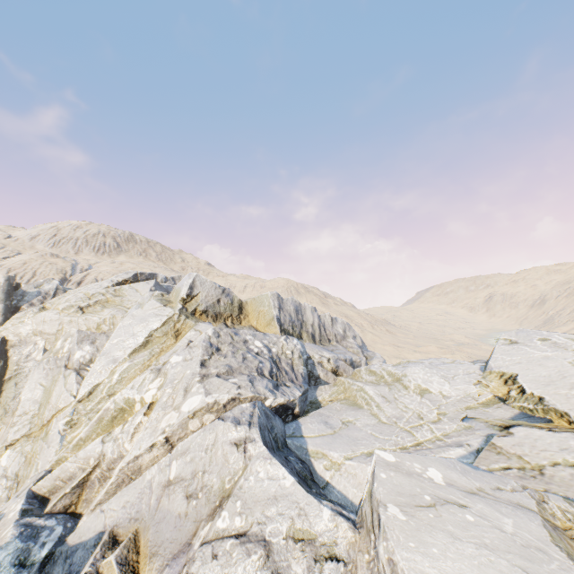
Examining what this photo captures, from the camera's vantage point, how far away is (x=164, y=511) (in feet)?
23.0

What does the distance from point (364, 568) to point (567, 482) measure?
4.78m

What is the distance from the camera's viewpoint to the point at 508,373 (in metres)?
10.3

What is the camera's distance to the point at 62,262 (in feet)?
213

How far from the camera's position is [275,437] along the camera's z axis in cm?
914

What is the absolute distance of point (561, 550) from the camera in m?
3.94

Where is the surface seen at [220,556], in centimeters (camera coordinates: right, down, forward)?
(-119, 479, 510)

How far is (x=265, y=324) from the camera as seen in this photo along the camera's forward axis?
2233 centimetres

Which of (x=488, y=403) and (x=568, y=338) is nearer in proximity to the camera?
(x=488, y=403)

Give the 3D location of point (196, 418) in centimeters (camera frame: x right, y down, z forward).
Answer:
(-292, 426, 930)

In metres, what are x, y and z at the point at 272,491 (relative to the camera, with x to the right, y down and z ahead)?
(-0.31, 4.27, 6.00)

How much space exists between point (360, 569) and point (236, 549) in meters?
2.17

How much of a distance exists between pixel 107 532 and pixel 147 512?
1.25 meters

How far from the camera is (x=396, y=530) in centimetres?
415

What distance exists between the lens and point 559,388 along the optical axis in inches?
332

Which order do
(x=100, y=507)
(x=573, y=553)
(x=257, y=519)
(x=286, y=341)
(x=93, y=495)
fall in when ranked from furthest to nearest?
1. (x=286, y=341)
2. (x=93, y=495)
3. (x=100, y=507)
4. (x=257, y=519)
5. (x=573, y=553)

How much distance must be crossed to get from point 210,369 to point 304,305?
50.0 ft

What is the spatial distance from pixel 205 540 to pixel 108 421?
784cm

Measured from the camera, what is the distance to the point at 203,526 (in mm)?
6145

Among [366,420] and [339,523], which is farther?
[366,420]

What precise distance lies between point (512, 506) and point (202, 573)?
5.31m

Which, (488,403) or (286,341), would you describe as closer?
(488,403)

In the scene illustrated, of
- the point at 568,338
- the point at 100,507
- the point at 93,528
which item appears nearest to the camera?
the point at 93,528
